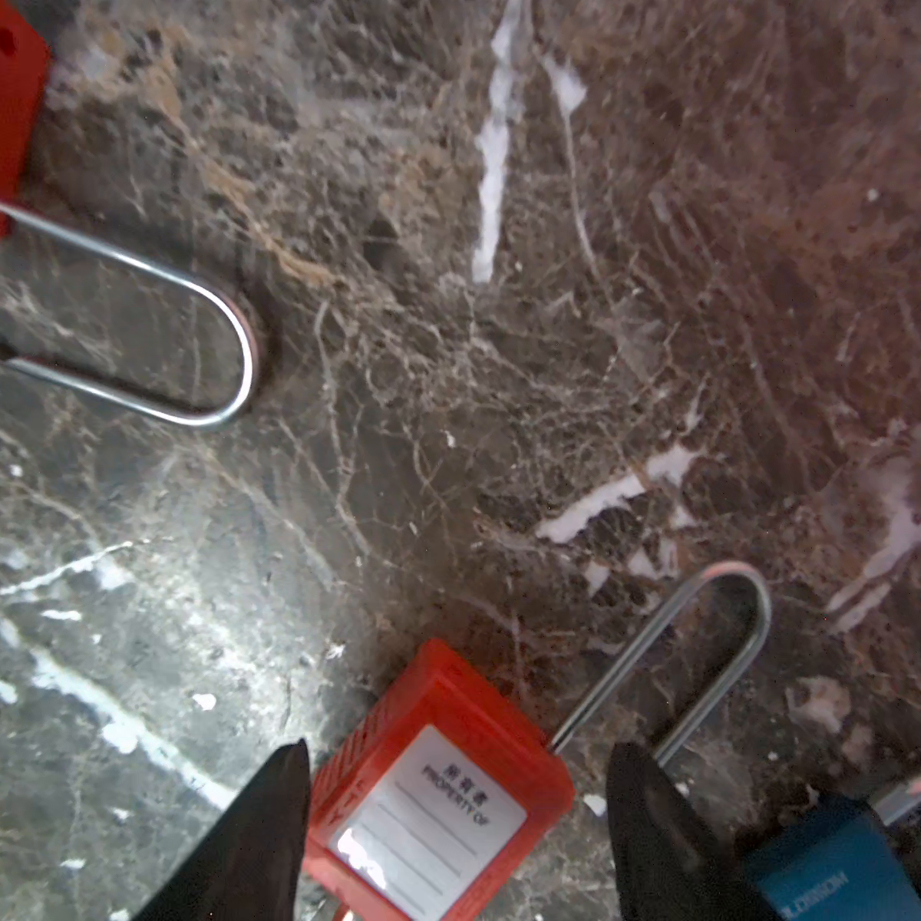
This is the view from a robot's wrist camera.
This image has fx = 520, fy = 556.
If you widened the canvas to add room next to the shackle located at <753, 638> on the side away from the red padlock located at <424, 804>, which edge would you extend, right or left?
right
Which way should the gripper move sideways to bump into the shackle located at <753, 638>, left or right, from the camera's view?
right
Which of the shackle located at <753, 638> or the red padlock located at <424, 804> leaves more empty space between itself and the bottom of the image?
the shackle
